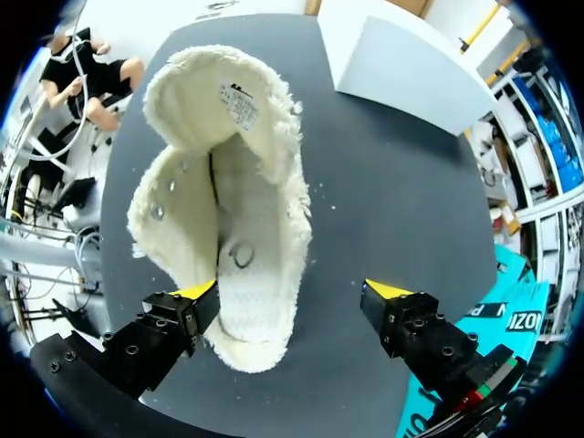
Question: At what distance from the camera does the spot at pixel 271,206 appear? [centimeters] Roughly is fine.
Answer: 18 cm.

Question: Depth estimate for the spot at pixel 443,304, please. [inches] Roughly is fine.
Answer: 7 in.

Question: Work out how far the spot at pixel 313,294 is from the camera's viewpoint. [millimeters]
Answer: 176 mm.

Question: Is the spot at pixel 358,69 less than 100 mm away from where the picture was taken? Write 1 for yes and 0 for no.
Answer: 0

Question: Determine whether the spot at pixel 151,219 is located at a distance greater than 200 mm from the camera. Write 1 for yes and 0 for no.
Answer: 0

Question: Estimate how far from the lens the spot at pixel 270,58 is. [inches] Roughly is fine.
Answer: 10 in.

